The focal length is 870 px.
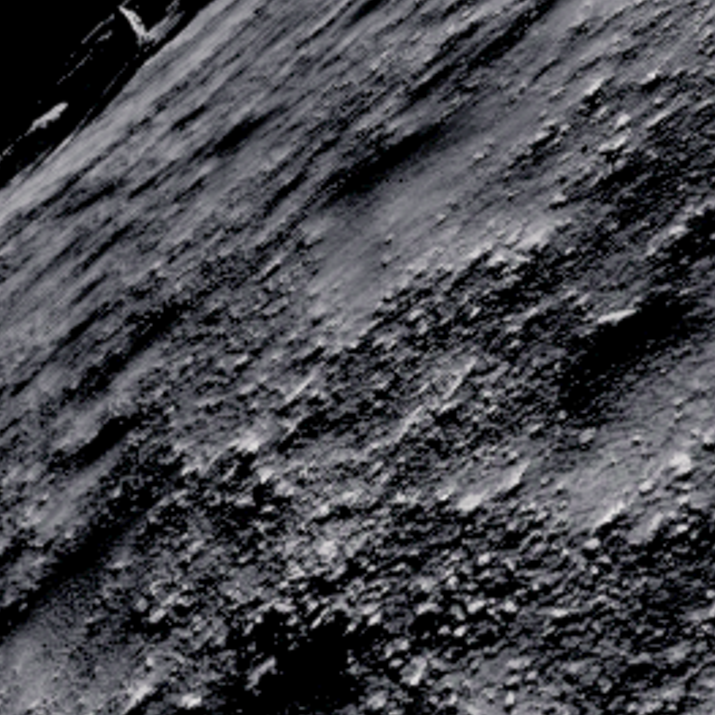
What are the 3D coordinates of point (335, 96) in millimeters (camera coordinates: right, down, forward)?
(-148, -2098, 6840)

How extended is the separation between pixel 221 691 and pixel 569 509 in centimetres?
133

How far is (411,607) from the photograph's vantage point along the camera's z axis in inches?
93.0

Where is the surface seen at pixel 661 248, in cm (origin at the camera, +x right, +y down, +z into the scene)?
(90, -33, 247)

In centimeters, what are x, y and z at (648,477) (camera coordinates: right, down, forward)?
(68, 27, 199)

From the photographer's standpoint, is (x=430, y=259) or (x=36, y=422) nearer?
(x=430, y=259)

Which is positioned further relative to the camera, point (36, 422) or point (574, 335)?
point (36, 422)

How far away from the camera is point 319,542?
2.92 meters

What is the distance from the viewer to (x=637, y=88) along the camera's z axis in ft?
10.5

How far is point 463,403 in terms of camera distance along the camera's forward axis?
2.77 metres

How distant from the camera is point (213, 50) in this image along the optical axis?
1959cm

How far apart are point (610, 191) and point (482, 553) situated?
135cm

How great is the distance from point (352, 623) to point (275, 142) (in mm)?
5505

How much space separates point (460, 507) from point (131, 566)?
6.66 feet

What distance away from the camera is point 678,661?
1662 mm

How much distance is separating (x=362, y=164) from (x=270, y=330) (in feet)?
4.25

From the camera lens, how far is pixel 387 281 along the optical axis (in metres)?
3.83

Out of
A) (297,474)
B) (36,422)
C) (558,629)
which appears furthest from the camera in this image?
(36,422)

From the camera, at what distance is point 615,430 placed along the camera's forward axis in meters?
2.17

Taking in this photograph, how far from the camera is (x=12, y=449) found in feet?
23.4

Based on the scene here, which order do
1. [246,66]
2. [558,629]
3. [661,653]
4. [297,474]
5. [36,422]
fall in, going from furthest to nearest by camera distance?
[246,66] → [36,422] → [297,474] → [558,629] → [661,653]

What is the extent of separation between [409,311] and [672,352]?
1.44 m

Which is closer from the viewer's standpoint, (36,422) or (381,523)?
(381,523)
